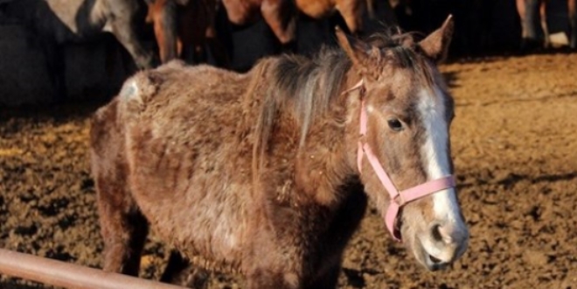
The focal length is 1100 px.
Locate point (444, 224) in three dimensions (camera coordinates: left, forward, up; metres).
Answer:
(-0.46, 3.23, -0.23)

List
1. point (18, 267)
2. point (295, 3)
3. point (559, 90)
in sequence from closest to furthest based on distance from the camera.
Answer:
point (18, 267), point (559, 90), point (295, 3)

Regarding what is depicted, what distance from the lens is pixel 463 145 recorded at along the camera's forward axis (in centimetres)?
892

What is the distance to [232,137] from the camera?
4074mm

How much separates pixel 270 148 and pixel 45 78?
851 centimetres

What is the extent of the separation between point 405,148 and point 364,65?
32 cm

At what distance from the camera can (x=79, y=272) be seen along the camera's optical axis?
335 cm

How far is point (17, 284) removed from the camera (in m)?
5.95

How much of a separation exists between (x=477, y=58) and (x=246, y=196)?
10.3 metres

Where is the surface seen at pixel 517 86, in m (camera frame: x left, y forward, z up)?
(-2.35, 11.37, 0.60)

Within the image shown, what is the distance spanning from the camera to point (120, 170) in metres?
4.57

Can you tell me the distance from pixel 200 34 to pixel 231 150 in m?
7.85

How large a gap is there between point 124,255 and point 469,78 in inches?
316

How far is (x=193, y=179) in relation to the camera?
4.16 m

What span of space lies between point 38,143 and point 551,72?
5878 mm

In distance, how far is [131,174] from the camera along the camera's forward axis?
4.49 meters

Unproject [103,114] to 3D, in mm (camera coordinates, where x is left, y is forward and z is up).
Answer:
(793, 4734, 129)

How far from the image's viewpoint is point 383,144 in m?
3.45

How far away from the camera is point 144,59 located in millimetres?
11719

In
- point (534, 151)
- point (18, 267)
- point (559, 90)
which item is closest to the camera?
point (18, 267)

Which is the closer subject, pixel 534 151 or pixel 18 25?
pixel 534 151
